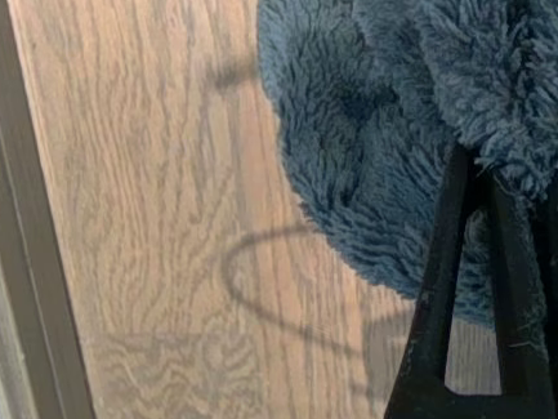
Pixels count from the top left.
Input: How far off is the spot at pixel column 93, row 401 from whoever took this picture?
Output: The spot at pixel column 93, row 401 sits about 626 millimeters away.
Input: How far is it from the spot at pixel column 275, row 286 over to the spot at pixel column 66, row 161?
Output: 148 millimeters
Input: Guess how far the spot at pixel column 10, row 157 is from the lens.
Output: 516 millimeters, roughly.
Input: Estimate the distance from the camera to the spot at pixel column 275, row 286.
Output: I'd estimate 557 millimeters.
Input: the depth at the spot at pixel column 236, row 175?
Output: The depth is 527 millimeters.
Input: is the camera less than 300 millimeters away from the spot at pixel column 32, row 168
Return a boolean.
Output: false
